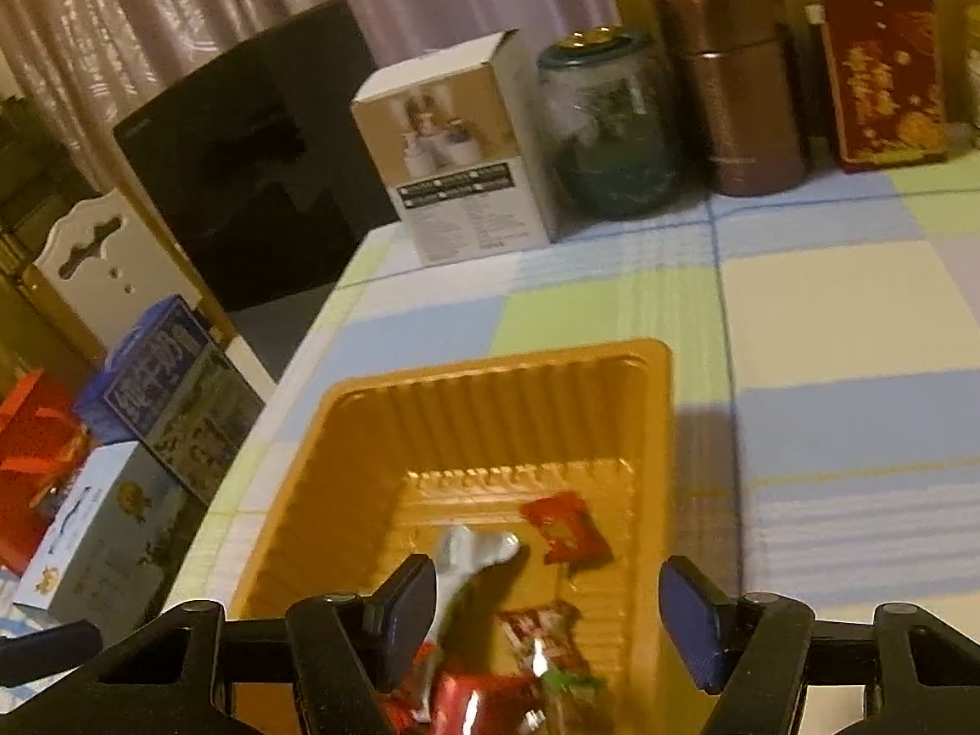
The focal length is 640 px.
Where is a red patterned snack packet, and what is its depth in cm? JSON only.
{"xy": [560, 517], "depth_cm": 32.9}
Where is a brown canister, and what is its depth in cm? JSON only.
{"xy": [725, 30], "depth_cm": 42.9}
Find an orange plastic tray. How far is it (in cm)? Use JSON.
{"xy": [419, 451], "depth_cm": 39.6}
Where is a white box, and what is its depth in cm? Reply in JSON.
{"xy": [447, 126], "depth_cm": 48.9}
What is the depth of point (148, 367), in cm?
77.2
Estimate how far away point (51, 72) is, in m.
1.35
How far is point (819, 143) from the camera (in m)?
0.54
